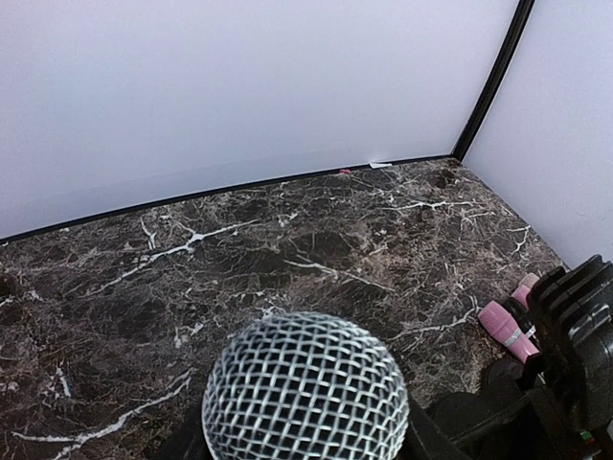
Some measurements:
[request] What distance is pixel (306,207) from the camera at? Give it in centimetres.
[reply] I'd say 56.5 centimetres.
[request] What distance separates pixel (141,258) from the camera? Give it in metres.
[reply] Maybe 0.420 metres.
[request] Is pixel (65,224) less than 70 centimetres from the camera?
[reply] yes
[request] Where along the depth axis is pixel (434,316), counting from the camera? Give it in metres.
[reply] 0.446 metres, roughly.
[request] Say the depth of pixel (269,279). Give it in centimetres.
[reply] Looks like 44.2 centimetres.
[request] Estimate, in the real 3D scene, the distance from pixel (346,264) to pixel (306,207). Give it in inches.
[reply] Approximately 5.2 inches.
